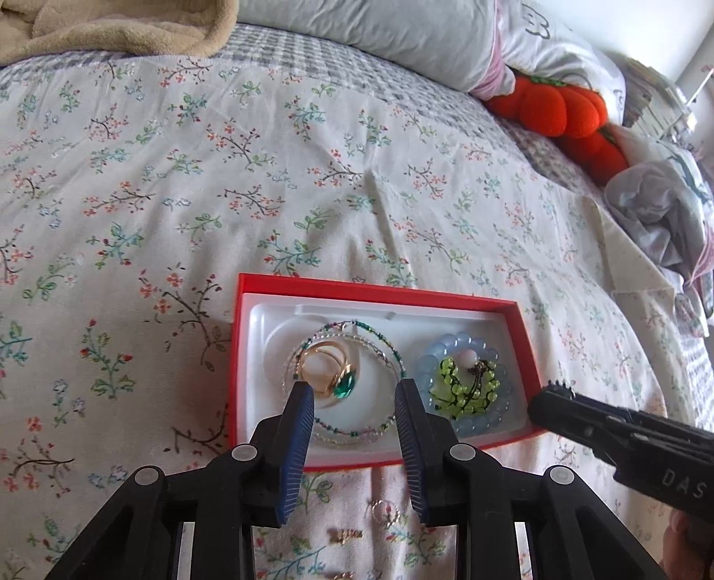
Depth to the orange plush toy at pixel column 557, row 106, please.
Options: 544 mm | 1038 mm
544 mm
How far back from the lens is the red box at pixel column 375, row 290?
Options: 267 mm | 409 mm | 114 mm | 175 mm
175 mm
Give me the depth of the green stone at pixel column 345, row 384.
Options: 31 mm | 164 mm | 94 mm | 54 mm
164 mm
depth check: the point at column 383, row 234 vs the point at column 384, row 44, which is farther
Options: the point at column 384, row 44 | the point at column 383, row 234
the point at column 384, row 44
